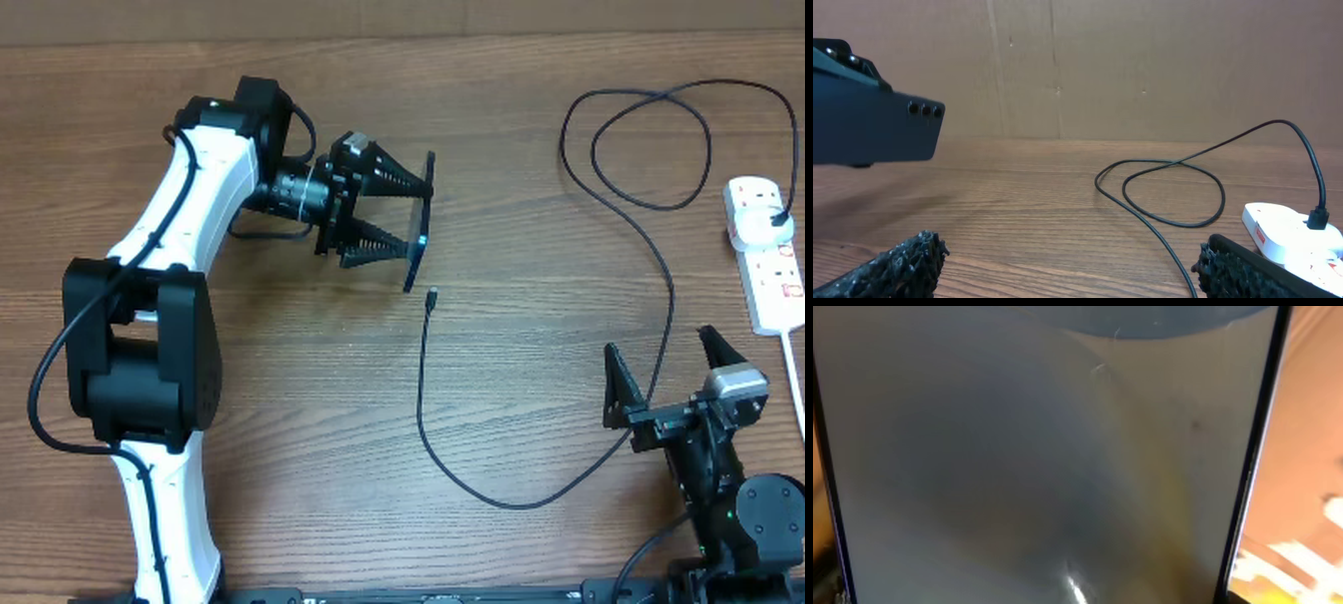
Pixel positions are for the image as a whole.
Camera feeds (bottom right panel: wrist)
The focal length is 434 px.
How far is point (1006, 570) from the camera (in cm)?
8.1
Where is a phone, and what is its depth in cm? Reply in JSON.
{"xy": [1037, 454], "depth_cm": 7.3}
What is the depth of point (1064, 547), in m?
0.079
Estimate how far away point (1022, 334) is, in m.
0.067
